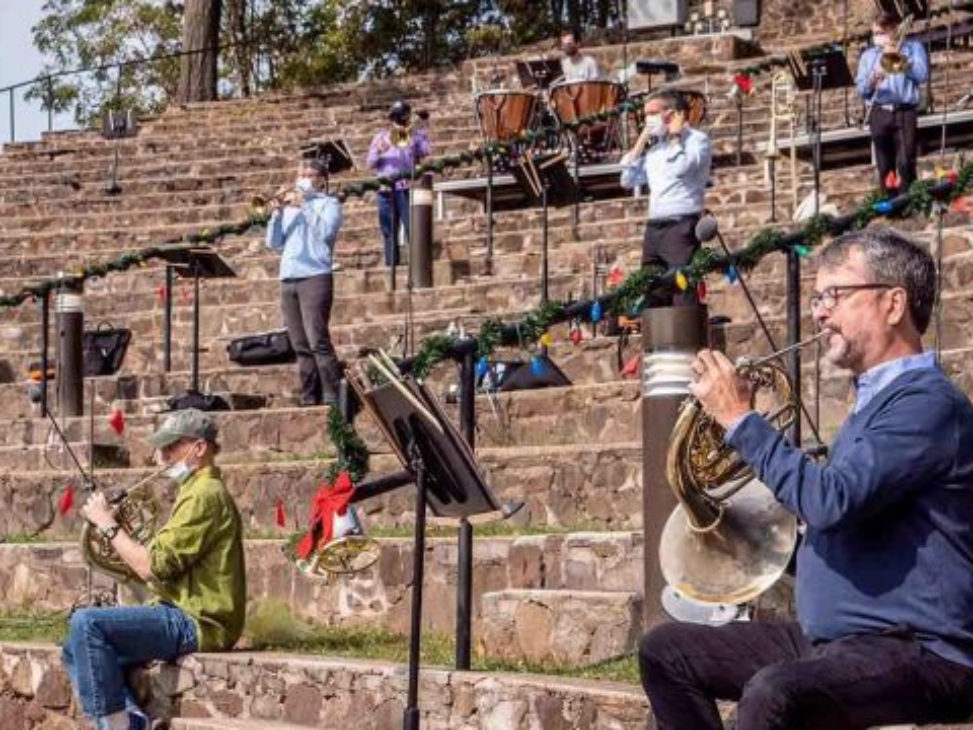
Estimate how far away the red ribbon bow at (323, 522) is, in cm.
877.0
